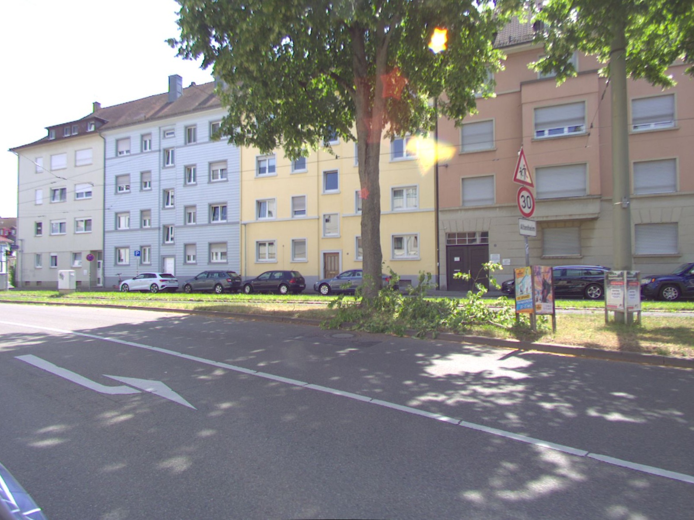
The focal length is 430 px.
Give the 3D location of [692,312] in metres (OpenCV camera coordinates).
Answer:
(9.45, 1.39, 12.00)

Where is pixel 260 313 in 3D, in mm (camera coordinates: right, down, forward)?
(-2369, 1430, 11799)

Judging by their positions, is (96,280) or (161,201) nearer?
(161,201)

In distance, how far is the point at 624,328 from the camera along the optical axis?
8086mm

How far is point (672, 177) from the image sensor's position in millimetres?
21716

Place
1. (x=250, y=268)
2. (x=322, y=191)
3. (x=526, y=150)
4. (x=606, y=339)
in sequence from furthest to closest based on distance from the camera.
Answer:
(x=250, y=268)
(x=322, y=191)
(x=526, y=150)
(x=606, y=339)

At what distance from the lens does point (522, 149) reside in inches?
322

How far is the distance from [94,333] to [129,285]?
22.3 meters

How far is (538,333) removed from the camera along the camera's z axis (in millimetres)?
7514

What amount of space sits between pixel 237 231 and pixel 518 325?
1047 inches

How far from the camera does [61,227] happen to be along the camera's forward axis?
131ft

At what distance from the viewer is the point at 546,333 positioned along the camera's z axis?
737cm

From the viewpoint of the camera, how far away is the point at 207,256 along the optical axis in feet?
108

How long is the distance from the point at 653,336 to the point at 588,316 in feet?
11.9

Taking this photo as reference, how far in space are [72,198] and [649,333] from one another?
4448 centimetres

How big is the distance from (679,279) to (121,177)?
38.9 m

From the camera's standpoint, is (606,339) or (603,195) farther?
(603,195)

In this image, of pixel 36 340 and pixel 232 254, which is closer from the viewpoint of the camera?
pixel 36 340

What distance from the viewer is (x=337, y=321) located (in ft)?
32.4

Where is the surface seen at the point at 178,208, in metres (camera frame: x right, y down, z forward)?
(-13.34, -3.95, 34.14)

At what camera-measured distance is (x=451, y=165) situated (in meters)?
25.8

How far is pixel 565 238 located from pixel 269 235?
18.8m

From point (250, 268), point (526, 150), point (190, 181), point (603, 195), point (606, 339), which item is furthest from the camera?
point (190, 181)
